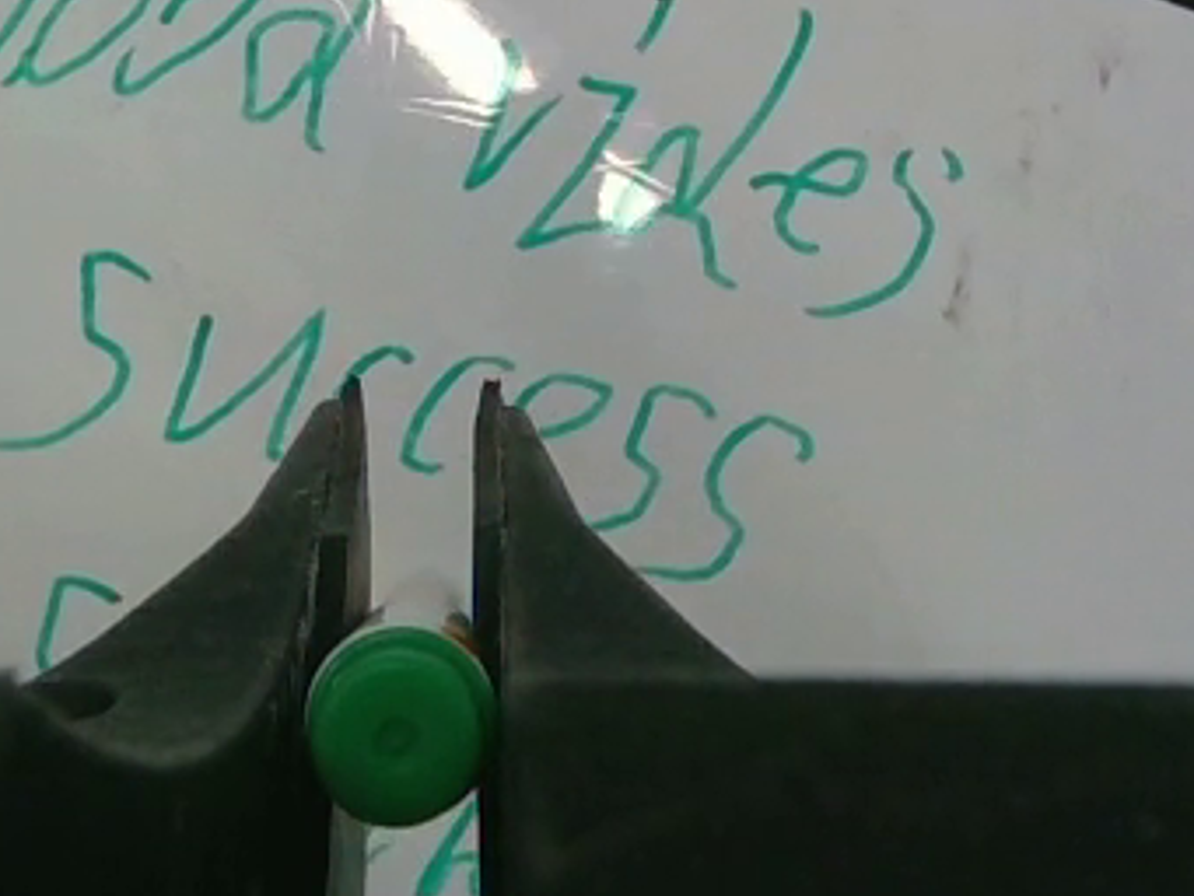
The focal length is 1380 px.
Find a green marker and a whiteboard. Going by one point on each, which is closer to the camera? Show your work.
Green marker: pixel (397, 694), depth ≈ 7.5 cm
Whiteboard: pixel (975, 309), depth ≈ 28.5 cm
Compare the depths: 7.5 < 28.5
Closer to the camera: green marker
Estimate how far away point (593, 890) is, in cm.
3.4
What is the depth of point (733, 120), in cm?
28.6
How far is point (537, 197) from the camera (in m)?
0.288
